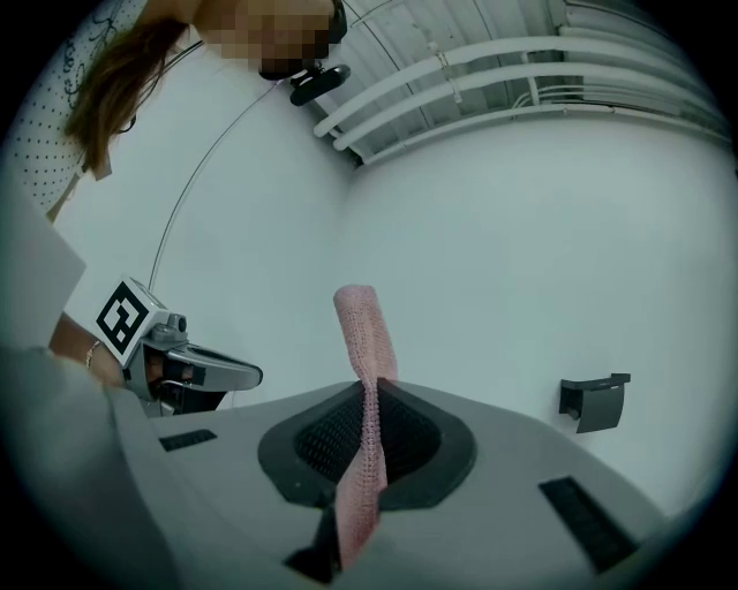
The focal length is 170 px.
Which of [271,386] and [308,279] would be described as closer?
[271,386]

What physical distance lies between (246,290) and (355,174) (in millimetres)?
1305

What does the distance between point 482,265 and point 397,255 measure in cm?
37.4

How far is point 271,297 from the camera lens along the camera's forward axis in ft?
2.40

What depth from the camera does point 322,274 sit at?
1001mm

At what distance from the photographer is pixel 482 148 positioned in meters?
0.72

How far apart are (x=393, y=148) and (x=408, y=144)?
11.3cm

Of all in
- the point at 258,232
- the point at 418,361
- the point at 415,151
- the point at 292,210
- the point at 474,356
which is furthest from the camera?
the point at 415,151

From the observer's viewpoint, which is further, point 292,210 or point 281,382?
point 292,210

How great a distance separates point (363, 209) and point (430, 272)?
0.69 metres

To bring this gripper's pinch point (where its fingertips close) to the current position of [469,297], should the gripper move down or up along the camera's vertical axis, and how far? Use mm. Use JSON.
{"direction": "up", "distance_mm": 42}

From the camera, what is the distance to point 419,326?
0.63 metres

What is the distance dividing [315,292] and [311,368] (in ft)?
1.35

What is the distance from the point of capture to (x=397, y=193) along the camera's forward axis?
0.96 m

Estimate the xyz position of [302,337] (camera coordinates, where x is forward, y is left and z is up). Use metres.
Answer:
(0.849, 0.340, -0.217)

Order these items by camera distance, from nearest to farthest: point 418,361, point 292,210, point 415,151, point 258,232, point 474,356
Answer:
point 474,356 → point 418,361 → point 258,232 → point 292,210 → point 415,151

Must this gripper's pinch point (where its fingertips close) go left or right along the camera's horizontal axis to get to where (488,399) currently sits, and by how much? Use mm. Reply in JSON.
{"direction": "right", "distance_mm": 364}

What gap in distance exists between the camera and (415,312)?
654 mm

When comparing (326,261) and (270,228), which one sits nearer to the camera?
(270,228)

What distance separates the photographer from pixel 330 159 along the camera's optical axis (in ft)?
3.67

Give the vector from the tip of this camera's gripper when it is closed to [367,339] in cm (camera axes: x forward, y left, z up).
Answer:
(0.7, -0.6, 2.3)

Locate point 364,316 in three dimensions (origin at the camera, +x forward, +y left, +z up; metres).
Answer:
(0.119, 0.003, -0.015)

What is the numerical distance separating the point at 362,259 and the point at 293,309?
438 millimetres

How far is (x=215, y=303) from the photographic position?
1.741 feet

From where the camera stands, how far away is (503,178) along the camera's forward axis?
0.60 meters

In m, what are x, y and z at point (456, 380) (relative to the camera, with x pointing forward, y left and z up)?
(0.492, -0.277, -0.275)

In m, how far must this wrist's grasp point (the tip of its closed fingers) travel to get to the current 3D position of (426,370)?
0.54
